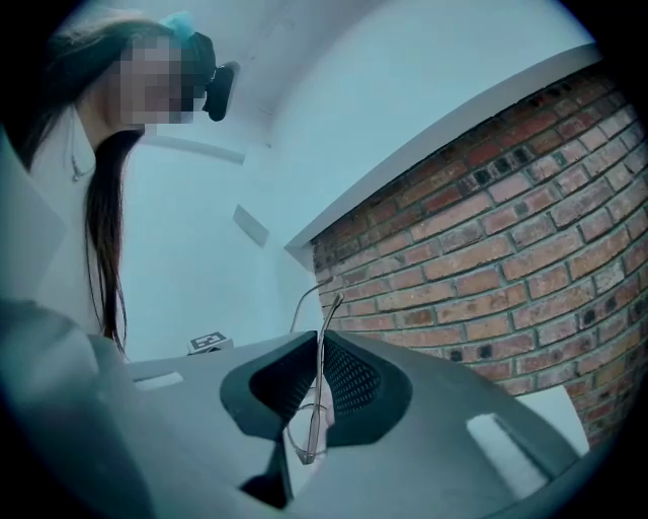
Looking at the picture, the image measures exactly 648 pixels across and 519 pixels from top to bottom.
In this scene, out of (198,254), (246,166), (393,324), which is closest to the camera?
(393,324)

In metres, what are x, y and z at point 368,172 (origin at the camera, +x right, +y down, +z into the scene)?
(0.122, -0.242, 0.397)

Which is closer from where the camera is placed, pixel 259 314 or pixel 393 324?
pixel 393 324

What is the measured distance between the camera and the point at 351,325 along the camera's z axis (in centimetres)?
57.6

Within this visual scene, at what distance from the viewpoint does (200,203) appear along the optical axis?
0.635 m

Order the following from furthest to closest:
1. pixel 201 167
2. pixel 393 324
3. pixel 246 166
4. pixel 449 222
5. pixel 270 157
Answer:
1. pixel 270 157
2. pixel 246 166
3. pixel 201 167
4. pixel 393 324
5. pixel 449 222

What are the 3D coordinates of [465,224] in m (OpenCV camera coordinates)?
(0.375, -0.088, 0.321)

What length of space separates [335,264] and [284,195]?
1.454 feet

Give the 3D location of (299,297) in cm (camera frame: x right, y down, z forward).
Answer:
(-12.3, 18.9, 70.1)

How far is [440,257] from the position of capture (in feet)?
1.198

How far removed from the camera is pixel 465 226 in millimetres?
321

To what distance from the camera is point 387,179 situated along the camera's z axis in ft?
1.458

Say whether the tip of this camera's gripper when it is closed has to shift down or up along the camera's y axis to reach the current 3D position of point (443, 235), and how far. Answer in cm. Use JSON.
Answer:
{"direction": "up", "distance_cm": 11.4}

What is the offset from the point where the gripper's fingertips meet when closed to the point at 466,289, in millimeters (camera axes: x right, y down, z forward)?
(366, 29, 198)

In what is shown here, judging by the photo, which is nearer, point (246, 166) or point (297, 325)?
point (297, 325)

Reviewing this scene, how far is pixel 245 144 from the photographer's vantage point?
0.885 meters

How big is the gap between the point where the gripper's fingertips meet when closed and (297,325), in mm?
616

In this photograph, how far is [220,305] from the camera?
22.26 inches

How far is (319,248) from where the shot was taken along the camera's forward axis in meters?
0.782

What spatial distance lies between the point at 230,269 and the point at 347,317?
1.856 ft

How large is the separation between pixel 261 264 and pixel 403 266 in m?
0.632

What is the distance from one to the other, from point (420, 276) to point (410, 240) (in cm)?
11.3

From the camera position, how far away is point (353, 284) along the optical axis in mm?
591

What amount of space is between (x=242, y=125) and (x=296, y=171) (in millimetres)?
892

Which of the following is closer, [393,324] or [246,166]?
[393,324]

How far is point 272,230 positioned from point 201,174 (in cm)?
55.5

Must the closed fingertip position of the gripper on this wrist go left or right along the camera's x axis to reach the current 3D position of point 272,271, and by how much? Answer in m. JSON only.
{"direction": "left", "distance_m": 0.235}
